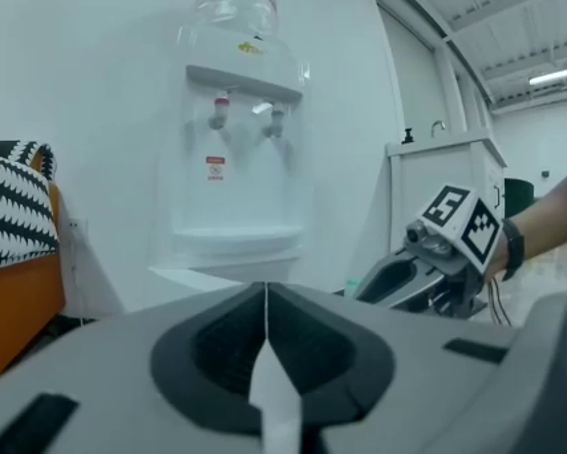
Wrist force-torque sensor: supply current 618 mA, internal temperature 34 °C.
**Question:** What's the z-distance of point (448, 205) from the camera (inches)? No need to be exact.
**Answer:** 8 in

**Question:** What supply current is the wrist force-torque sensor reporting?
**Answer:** The sensor reports a supply current of 618 mA.

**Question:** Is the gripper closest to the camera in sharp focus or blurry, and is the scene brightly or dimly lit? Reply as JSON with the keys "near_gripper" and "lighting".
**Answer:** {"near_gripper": "blurry", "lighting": "bright"}

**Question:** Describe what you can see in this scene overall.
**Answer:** A white water dispenser with two taps stands against a pale wall, seen from low down over a grey and black gripper. On the right, a person's arm reaches in with a second device carrying black and white square markers, in front of a white cabinet with a faucet. On the left there is something orange with a black and white patterned cloth on it.

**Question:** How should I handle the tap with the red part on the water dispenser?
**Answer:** Gently and carefully; the water may be hot.

